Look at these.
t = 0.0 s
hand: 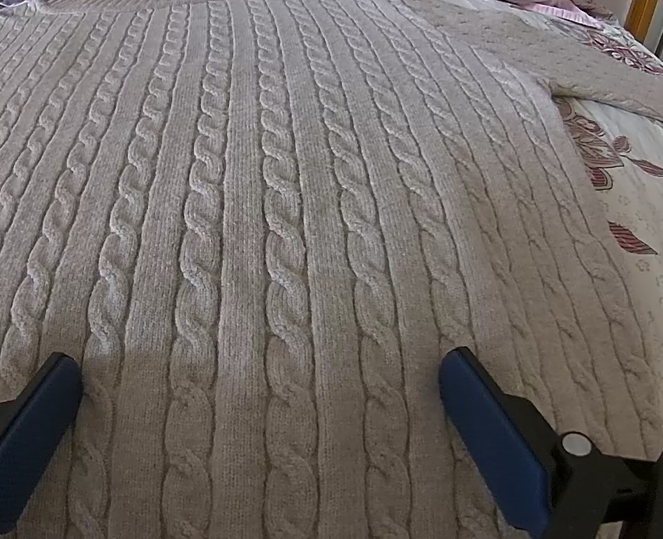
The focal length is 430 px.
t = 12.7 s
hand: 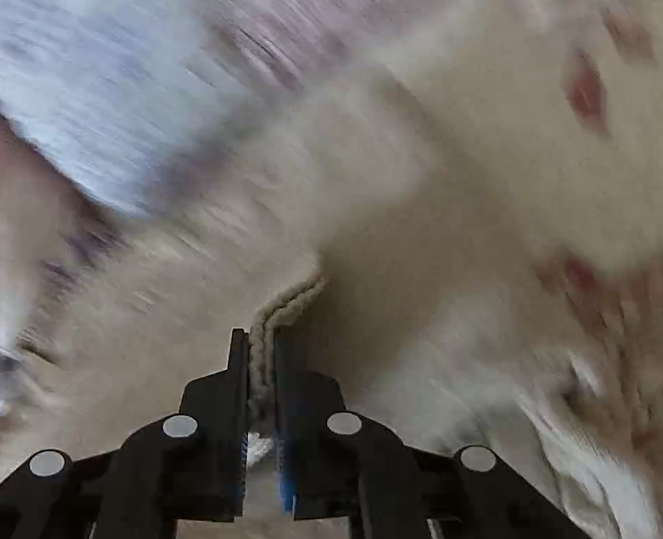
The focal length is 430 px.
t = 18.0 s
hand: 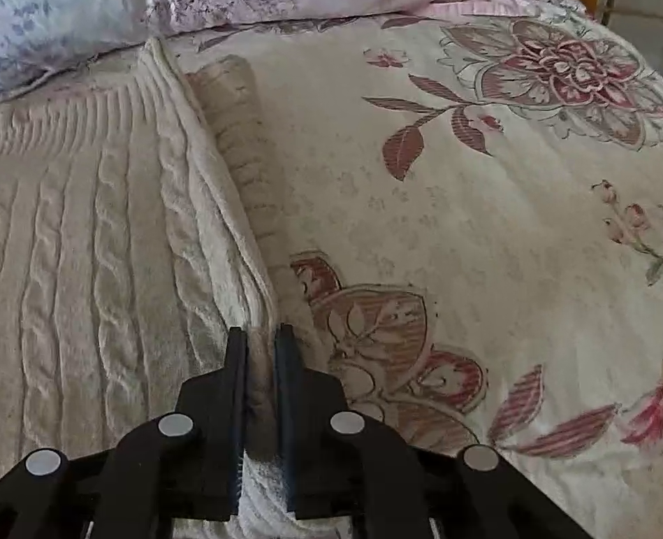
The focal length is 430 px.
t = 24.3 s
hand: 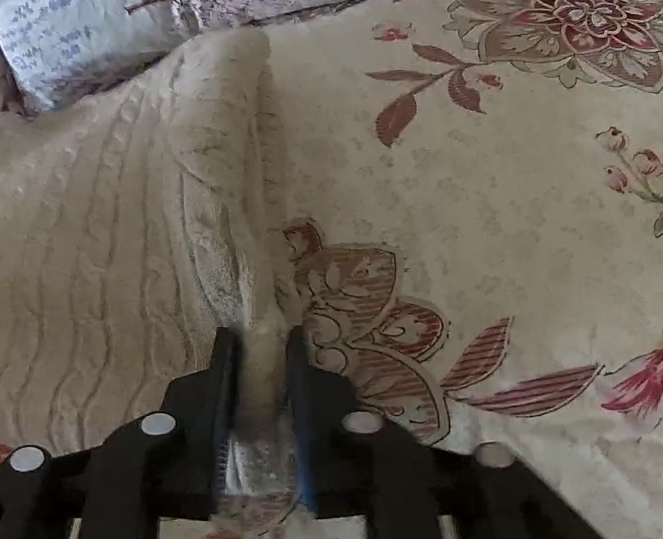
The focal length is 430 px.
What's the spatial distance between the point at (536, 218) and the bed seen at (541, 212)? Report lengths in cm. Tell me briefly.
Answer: About 0.4 centimetres.
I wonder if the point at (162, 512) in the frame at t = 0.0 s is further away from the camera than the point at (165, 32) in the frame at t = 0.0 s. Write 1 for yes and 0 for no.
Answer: 0
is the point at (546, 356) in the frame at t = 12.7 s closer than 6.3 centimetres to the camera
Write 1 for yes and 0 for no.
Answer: 0
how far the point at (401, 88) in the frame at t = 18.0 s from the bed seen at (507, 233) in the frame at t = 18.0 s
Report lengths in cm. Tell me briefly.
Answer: approx 10.7 centimetres
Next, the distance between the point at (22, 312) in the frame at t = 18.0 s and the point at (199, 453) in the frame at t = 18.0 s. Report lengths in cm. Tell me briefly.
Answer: Around 11.2 centimetres.
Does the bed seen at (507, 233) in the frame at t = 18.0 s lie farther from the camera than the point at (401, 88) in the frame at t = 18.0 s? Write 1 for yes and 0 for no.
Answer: 0
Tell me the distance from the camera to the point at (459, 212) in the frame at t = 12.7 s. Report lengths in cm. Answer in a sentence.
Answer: I'd estimate 16.0 centimetres.
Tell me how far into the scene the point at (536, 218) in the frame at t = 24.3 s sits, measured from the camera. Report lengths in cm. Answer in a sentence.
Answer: It's 15.8 centimetres away.
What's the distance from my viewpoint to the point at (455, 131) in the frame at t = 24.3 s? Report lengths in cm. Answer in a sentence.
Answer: The depth is 19.0 centimetres.
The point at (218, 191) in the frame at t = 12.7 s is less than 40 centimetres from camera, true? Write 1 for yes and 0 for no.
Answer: 1
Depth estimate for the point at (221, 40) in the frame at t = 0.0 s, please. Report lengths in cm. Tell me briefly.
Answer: Roughly 22.8 centimetres from the viewpoint.
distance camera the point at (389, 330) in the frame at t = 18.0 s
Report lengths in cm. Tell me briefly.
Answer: Close to 14.7 centimetres.
